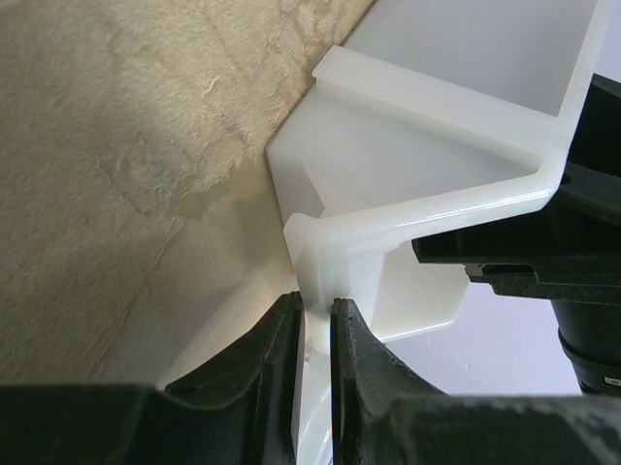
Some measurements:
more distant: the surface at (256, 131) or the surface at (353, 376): The surface at (256, 131)
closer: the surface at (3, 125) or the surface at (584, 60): The surface at (3, 125)
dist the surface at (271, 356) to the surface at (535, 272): 93 mm
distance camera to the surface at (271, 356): 89 mm
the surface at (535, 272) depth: 131 mm
